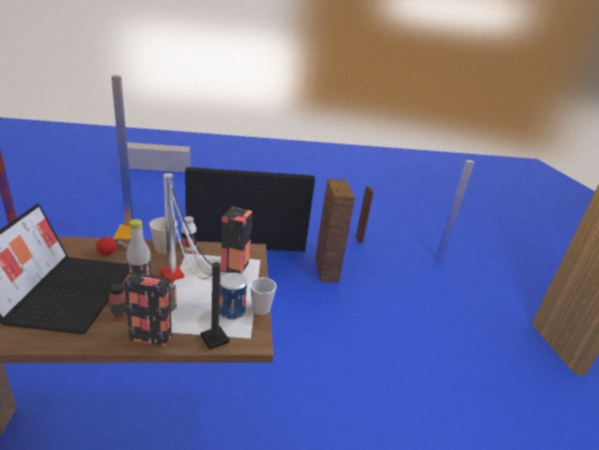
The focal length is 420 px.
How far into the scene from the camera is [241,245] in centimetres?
127.1

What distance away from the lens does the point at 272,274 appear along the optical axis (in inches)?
112.58

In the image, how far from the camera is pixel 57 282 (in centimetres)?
118.0

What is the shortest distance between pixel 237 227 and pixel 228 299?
0.237 meters

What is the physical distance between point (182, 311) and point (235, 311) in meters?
0.150

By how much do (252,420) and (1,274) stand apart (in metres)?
1.225

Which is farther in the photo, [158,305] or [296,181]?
[296,181]

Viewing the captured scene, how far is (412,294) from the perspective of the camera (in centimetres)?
282.9

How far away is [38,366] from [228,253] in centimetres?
136.0

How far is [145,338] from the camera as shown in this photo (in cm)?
102.9

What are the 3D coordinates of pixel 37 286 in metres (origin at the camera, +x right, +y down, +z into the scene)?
(-0.726, 0.170, 1.156)

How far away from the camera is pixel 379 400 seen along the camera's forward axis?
6.650ft

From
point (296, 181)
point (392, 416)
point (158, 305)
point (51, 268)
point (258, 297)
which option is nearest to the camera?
point (158, 305)

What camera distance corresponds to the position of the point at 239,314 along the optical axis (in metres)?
1.139

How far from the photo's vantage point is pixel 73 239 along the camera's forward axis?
1404mm

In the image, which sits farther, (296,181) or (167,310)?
(296,181)

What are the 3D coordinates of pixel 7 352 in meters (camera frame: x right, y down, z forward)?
(-0.675, 0.294, 0.965)

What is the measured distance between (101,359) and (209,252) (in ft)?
1.683

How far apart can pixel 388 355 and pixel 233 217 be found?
1.463 m

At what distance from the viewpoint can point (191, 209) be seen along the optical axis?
289.4cm

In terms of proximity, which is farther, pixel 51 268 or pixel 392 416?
pixel 392 416

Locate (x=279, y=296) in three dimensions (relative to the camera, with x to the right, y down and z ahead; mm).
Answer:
(-128, 455, 2651)

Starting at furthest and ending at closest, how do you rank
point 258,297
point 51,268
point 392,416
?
1. point 392,416
2. point 51,268
3. point 258,297
